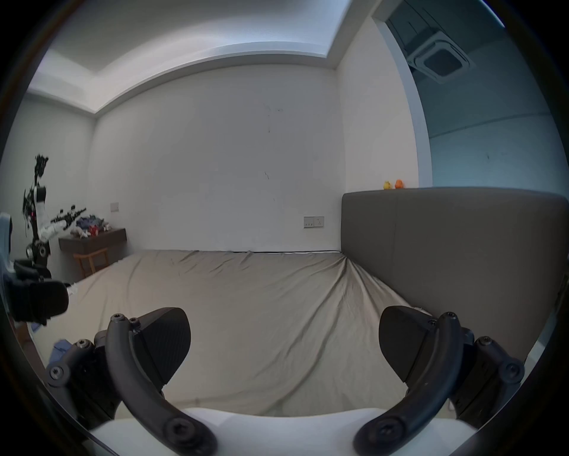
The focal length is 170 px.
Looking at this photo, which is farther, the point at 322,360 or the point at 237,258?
the point at 237,258

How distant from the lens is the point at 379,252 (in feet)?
2.624

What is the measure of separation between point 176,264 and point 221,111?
1.349m

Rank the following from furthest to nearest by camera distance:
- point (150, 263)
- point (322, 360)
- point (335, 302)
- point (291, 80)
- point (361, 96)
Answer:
point (291, 80)
point (150, 263)
point (361, 96)
point (335, 302)
point (322, 360)

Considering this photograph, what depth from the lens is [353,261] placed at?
1147mm

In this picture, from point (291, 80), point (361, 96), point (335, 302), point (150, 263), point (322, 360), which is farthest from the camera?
point (291, 80)

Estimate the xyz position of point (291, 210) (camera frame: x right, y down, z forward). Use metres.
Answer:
(0.060, -0.151, 1.395)

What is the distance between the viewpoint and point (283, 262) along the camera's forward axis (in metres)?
1.193

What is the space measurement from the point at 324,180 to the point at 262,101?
91.8 centimetres

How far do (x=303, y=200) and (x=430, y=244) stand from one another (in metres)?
1.046

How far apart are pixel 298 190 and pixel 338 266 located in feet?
2.246

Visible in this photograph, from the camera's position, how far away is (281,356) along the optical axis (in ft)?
1.316

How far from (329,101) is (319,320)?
1.702 metres

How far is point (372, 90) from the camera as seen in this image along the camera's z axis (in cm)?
74.2

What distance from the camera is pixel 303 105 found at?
4.086 feet

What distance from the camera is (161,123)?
45.80 inches

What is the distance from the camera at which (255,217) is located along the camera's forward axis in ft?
4.556

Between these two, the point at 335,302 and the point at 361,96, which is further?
the point at 361,96

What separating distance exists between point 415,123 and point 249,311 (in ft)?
3.661

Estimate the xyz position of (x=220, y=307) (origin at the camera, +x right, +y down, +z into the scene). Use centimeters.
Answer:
(-27.9, 34.0, 64.3)

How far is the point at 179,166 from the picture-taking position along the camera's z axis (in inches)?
49.92

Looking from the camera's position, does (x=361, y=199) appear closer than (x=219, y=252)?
Yes

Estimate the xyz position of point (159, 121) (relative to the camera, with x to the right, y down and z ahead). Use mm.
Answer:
(-1259, -1080, 1157)
